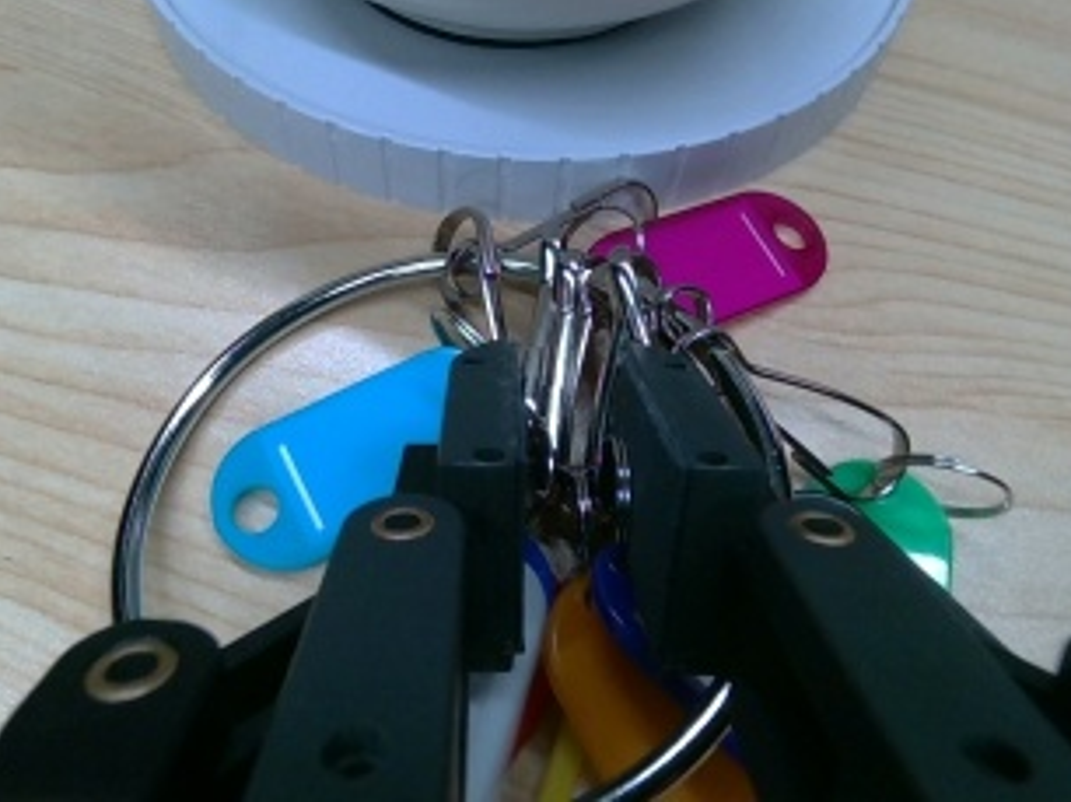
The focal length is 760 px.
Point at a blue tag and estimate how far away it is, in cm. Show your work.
Position in the image: (313, 460)
Endpoints: (231, 550), (429, 352)
Size in the image = √((429 - 231)² + (550 - 352)²) = 280 px
Physical size ≈ 4.0 cm
Distance from the camera = focal length · physical size / size in the image = 760 · 4.0 / 280 = 10.9 cm
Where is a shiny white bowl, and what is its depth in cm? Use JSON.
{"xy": [495, 1], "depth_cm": 11.1}
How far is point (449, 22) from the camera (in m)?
0.13
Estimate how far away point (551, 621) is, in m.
0.09
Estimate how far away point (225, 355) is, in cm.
12.1
